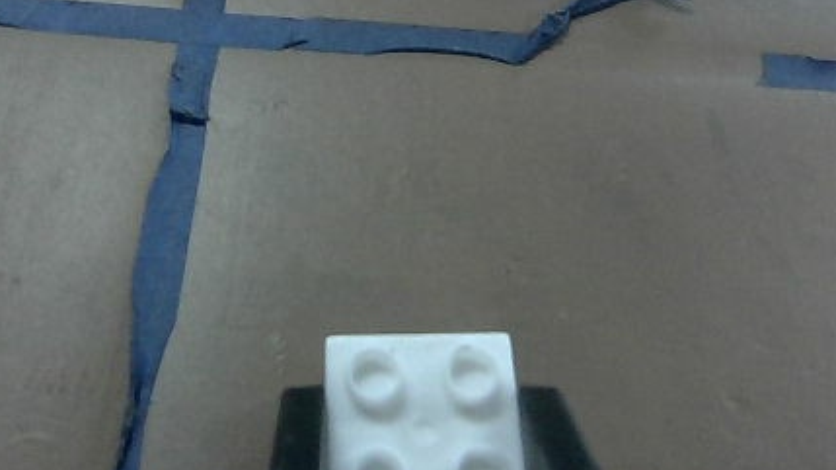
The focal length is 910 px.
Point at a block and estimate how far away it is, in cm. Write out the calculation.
Pixel: (421, 455)
Edges: (324, 447), (518, 442)
Size in pixels = √((518 − 324)² + (447 − 442)²) = 194 px
Physical size ≈ 2.9 cm
Depth = focal length × physical size / size in pixels = 910 × 2.9 / 194 = 13.6 cm
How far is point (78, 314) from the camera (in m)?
0.176
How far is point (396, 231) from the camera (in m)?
0.190
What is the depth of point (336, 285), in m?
0.182
